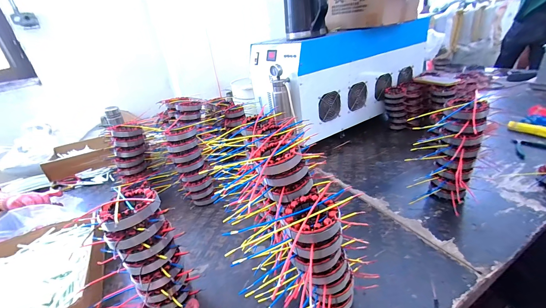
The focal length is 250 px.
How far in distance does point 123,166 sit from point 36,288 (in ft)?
1.32

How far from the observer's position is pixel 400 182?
0.78m

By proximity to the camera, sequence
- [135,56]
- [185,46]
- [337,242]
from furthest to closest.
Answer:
1. [135,56]
2. [185,46]
3. [337,242]

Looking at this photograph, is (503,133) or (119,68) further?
(119,68)

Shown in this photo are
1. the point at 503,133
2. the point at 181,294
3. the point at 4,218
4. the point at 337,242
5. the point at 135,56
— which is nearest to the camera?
the point at 337,242

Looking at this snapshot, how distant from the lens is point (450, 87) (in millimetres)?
994

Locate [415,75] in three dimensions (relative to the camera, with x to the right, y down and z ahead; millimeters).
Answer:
(686, -378, 1203)

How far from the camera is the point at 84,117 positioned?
168.9 cm

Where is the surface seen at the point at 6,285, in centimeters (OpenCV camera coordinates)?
(-53.4, 26.4, 50.0)

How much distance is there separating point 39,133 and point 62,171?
1.506 feet

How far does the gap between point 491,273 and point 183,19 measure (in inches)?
73.54

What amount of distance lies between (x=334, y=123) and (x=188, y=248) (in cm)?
71.1

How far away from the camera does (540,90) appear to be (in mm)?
1215

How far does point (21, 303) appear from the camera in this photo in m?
0.46

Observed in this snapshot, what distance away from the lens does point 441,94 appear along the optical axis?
947 mm

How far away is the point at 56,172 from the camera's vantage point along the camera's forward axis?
3.329 ft

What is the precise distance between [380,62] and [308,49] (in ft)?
1.36

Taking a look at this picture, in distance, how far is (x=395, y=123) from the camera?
3.642 ft

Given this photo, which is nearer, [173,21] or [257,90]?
[257,90]

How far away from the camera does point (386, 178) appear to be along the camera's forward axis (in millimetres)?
810

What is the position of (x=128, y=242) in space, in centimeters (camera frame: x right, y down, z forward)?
(-22.6, 13.8, 39.0)

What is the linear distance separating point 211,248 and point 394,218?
1.559 feet

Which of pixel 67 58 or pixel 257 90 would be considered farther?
pixel 67 58
